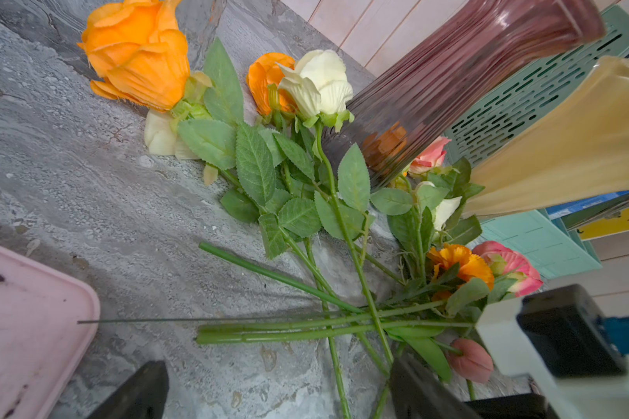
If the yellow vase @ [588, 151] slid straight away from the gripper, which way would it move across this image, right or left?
Right
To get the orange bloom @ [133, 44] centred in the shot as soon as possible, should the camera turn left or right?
Left
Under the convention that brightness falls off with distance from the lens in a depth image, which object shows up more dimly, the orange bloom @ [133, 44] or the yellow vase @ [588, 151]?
The yellow vase
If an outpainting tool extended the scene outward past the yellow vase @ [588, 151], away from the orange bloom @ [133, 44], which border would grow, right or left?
Right
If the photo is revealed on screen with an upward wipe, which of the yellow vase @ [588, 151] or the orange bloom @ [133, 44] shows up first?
The yellow vase
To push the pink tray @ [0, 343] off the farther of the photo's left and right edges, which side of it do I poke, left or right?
Left
